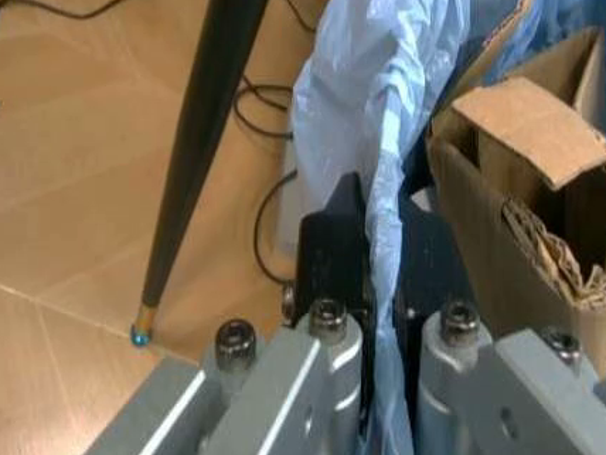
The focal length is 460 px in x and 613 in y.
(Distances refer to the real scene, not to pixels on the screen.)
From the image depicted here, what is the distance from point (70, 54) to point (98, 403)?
1.684 feet

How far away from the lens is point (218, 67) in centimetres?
40.0

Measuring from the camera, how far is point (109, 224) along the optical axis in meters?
0.792

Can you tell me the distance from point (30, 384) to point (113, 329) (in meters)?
0.119

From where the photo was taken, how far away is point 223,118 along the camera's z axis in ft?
1.461

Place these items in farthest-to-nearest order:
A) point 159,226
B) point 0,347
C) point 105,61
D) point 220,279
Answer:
point 105,61 → point 220,279 → point 0,347 → point 159,226

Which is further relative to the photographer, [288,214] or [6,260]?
[288,214]

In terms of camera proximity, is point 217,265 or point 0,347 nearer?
point 0,347

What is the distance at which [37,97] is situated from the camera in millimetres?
843

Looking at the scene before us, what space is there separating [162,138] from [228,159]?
5.04 inches

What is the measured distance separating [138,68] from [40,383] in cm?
48.3

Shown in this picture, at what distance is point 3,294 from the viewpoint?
702 mm

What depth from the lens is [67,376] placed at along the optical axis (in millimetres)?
684

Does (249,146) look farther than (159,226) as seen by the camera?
Yes

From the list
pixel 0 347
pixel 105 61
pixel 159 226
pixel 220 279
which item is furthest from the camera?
pixel 105 61

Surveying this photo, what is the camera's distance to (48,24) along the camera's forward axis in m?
0.908

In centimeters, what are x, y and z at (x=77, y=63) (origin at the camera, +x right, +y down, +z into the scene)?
(-43.3, -23.7, 89.4)

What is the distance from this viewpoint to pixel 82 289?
738mm

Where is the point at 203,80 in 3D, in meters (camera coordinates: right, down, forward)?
(-0.089, -0.099, 0.411)

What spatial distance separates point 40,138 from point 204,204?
290 millimetres

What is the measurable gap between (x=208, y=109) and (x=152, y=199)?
0.443m

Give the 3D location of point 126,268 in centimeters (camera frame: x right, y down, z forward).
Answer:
(-28.8, 5.0, 77.1)

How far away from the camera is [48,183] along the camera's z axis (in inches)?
31.00
